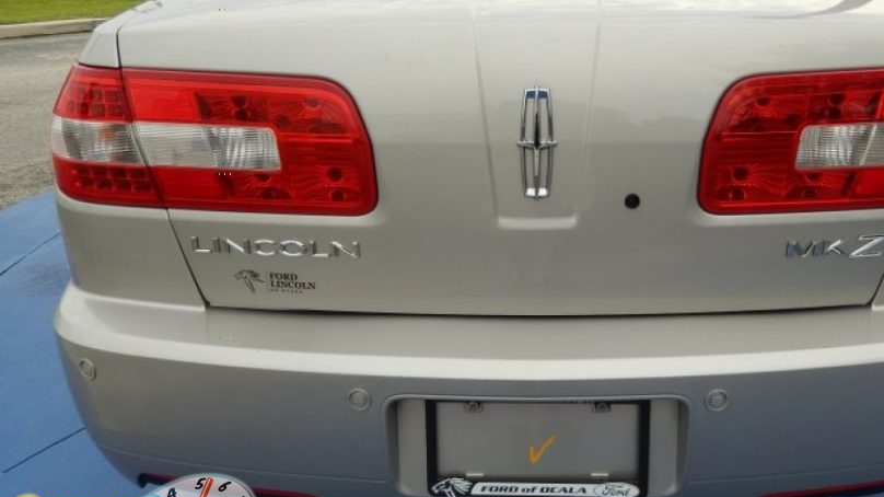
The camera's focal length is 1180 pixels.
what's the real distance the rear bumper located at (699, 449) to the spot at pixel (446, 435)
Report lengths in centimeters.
38.5 cm

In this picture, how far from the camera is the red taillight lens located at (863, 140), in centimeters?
175.9 cm

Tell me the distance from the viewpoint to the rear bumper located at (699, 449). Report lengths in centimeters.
178.1 cm

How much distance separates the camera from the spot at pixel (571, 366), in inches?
68.6 in

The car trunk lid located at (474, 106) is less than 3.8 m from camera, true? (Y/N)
Y

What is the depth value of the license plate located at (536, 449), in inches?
71.3 in

